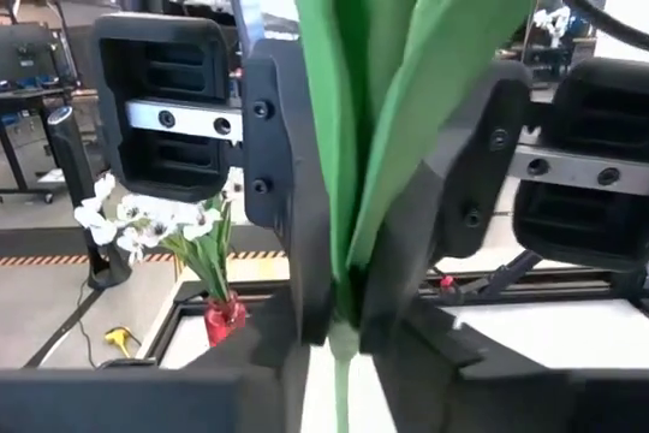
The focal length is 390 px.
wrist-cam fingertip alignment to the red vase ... left: 105 mm, down: 203 mm
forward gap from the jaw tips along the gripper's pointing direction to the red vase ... 295 mm
